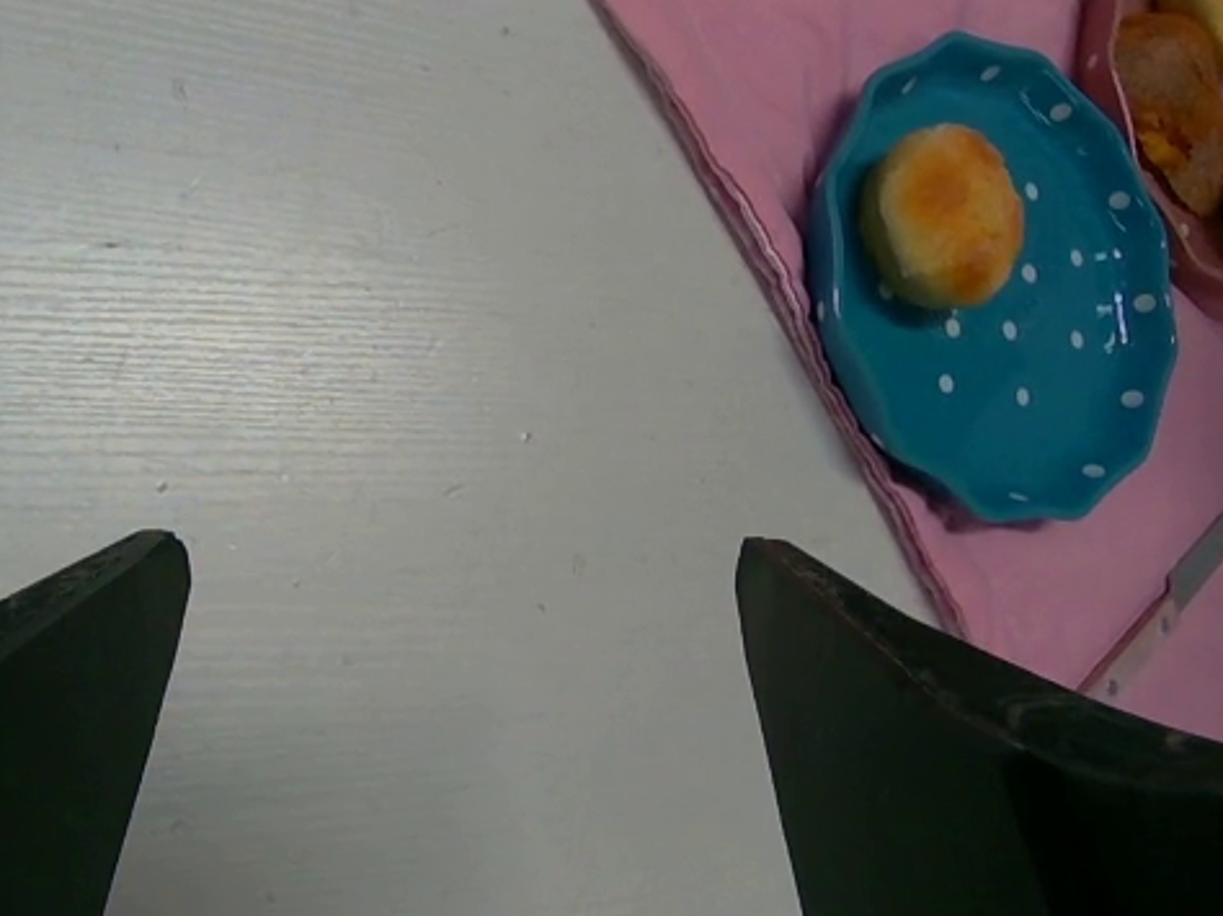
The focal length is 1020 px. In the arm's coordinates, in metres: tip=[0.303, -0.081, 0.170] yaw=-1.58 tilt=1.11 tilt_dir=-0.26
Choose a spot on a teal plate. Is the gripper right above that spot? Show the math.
Teal plate: at (1020, 401)
Going straight down, the gripper lands at: (239, 582)
Gap right in the picture ≈ 0.309 m
Gap up in the picture ≈ 0.076 m
Picture right, in the arm's axes = (cos(yaw), sin(yaw)) = (cos(-1.58), sin(-1.58)) = (-0.009, -1.000)
Picture up, in the arm's axes = (-sin(yaw), cos(yaw)) = (1.000, -0.009)
Move = gap right × picture right + gap up × picture up = 0.309 × (-0.009, -1.000) + 0.076 × (1.000, -0.009) = (0.073, -0.310) m
Target = tip + move = (0.303, -0.081) + (0.073, -0.310) = (0.376, -0.391) m
Distance to move = √(0.073² + (-0.310)²) = 0.318 m
Lined up (within 0.02 m)? 0.318 ≥ 0.02, so no
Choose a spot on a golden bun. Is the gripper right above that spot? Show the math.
Golden bun: at (940, 220)
Going straight down, the gripper lands at: (239, 582)
Gap right in the picture ≈ 0.230 m
Gap up in the picture ≈ 0.128 m
Picture right, in the arm's axes = (cos(yaw), sin(yaw)) = (cos(-1.58), sin(-1.58)) = (-0.009, -1.000)
Picture up, in the arm's axes = (-sin(yaw), cos(yaw)) = (1.000, -0.009)
Move = gap right × picture right + gap up × picture up = 0.230 × (-0.009, -1.000) + 0.128 × (1.000, -0.009) = (0.126, -0.231) m
Target = tip + move = (0.303, -0.081) + (0.126, -0.231) = (0.429, -0.312) m
Distance to move = √(0.126² + (-0.231)²) = 0.263 m
Lined up (within 0.02 m)? 0.263 ≥ 0.02, so no
